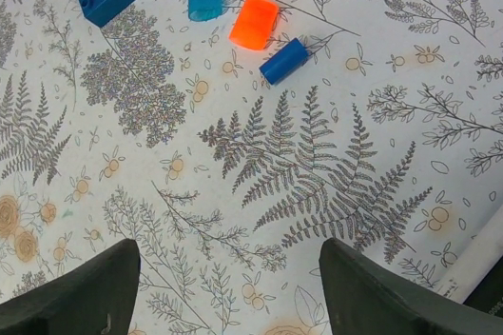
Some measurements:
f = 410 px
left/right distance from the fingertips to the orange highlighter
(Unit: cm)
Answer: 1.4 centimeters to the right
Does the ray from the fingers go within 3.3 centimeters of the small blue cap at (x=290, y=58)? True or false?
Answer: False
Along the tool's pointing axis, how far past the tip is the orange highlighter in cm?
Answer: 18.5 centimeters
